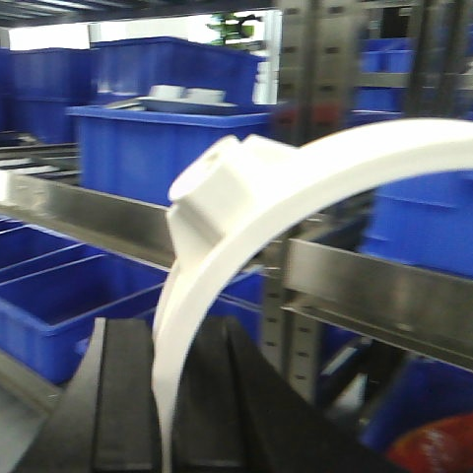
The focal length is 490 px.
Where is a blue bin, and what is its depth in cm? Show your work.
Pixel: (135, 152)
Edge pixels: (167, 204), (170, 114)
Size in pixels = sqrt((170 - 167)**2 + (204 - 114)**2) = 90 px
True size ~ 14.9 cm
Depth = focal length * true size / size in pixels = 490 * 14.9 / 90 = 81.1 cm
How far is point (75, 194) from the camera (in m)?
0.94
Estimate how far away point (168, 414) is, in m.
0.09
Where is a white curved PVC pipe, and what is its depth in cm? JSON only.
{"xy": [248, 189], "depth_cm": 8.9}
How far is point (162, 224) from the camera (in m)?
0.81
